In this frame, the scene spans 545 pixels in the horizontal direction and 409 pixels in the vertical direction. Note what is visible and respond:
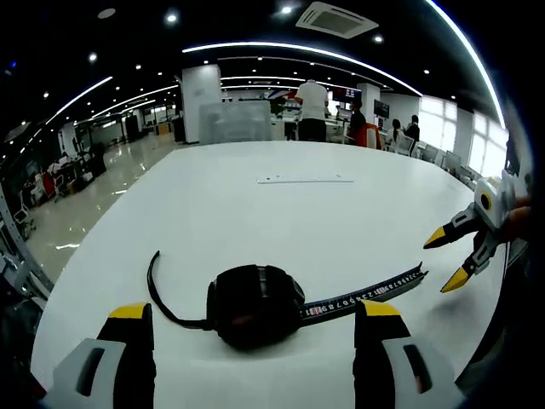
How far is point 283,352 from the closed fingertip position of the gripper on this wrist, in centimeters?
8.9

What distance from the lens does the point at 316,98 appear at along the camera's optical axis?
79.94 inches

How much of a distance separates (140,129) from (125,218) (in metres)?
6.913

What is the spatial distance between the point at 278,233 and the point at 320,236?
73 mm

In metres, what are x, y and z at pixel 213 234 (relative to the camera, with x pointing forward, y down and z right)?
(0.309, 0.030, -0.087)

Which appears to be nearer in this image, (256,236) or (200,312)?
(200,312)

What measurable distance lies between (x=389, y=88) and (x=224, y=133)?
23.660 ft

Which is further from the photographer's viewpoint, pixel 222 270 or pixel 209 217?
pixel 209 217

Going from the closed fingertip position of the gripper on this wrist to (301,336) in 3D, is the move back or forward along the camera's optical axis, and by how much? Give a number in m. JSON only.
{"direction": "forward", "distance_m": 0.047}

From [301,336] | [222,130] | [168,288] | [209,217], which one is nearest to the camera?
[301,336]

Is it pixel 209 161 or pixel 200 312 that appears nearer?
pixel 200 312

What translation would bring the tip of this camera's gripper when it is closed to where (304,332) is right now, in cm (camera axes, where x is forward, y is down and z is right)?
(5.1, 6.8, 4.2)

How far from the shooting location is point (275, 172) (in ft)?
1.799

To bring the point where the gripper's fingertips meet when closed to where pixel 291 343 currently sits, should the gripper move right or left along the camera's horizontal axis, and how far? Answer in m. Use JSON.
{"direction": "right", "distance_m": 0.027}

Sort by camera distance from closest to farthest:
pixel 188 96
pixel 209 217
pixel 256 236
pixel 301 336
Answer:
pixel 301 336
pixel 256 236
pixel 209 217
pixel 188 96

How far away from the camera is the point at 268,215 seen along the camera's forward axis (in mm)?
357

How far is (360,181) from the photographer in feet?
1.656

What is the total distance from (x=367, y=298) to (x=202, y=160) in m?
0.722

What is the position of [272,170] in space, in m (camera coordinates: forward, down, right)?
(0.565, -0.150, 0.032)

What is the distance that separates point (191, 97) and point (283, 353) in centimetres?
593.0

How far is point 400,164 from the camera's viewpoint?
0.754 meters

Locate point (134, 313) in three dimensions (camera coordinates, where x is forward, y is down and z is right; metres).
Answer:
(0.067, 0.050, -0.067)

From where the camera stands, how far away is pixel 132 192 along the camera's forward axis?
0.482 meters

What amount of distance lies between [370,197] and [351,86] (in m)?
7.606

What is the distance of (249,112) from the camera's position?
3.416ft

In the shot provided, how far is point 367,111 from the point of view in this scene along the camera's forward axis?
4.551m

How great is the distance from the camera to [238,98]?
531.9cm
